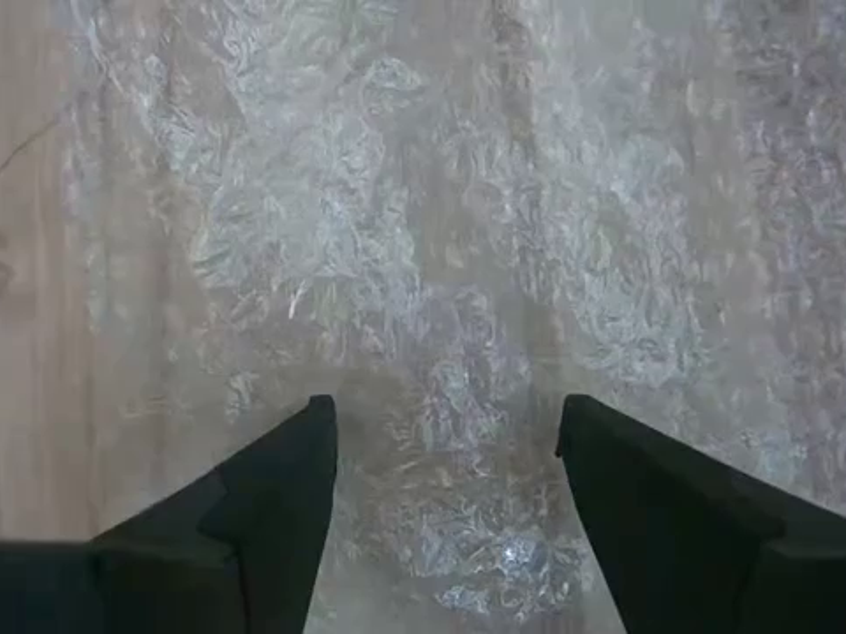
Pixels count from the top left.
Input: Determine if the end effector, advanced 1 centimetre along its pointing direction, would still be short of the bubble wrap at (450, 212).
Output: Yes.
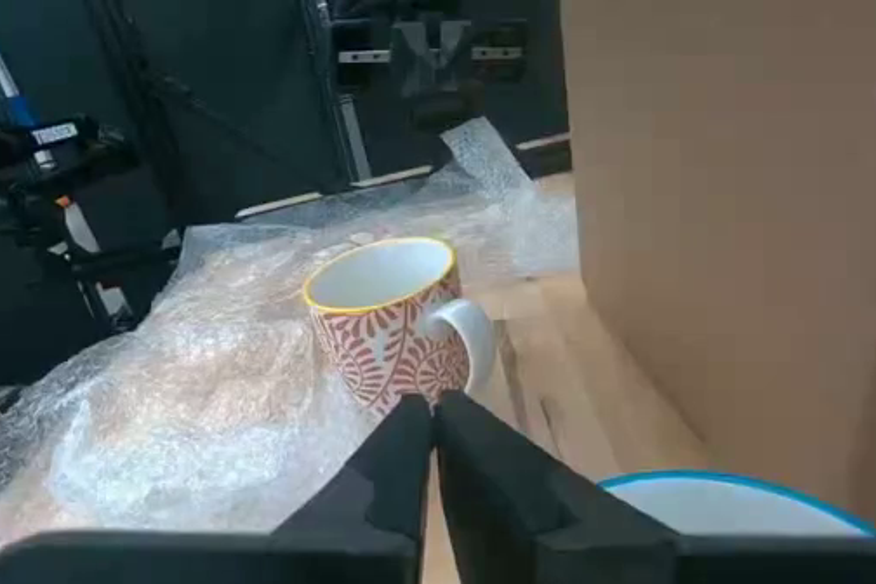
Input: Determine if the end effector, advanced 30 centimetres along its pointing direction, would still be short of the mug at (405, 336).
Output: No.
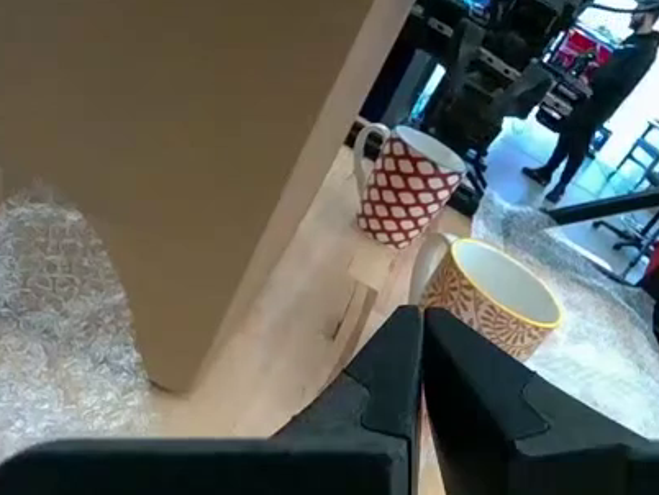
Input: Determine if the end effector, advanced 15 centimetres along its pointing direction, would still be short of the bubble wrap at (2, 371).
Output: No.
